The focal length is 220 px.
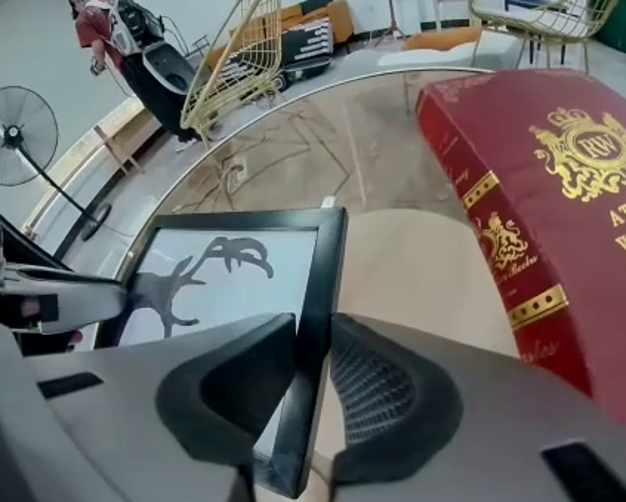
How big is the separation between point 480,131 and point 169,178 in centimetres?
184.4

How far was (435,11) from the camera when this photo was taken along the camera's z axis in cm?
113.9

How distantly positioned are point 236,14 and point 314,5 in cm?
109.8

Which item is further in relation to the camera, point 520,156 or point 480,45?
point 480,45

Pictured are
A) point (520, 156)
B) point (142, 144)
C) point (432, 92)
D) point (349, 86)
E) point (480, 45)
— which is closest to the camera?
point (520, 156)

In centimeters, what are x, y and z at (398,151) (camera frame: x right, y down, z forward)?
(15.1, -16.8, 35.0)

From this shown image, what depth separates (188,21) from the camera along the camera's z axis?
1.921 meters

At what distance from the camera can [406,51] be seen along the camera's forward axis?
0.602 m

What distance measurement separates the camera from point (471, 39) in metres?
0.548

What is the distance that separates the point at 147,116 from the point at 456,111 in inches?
100.81

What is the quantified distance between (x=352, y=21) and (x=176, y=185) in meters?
2.982

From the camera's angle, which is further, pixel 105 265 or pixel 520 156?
pixel 105 265

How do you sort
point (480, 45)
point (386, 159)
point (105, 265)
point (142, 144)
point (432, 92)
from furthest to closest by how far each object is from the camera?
1. point (142, 144)
2. point (105, 265)
3. point (480, 45)
4. point (386, 159)
5. point (432, 92)

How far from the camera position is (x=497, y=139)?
0.096m

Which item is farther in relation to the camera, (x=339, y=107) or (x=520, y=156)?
(x=339, y=107)

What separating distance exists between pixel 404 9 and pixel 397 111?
248.1 cm

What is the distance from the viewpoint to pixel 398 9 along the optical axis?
4.433 ft

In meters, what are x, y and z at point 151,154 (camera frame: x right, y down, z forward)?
(-1.778, -0.977, 1.981)

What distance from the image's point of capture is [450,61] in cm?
51.2

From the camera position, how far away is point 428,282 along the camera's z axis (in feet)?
1.176

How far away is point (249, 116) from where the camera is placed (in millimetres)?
1555

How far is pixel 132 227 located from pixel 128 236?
0.074 metres

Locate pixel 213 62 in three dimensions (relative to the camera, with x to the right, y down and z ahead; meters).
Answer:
(-1.284, -2.310, 2.068)
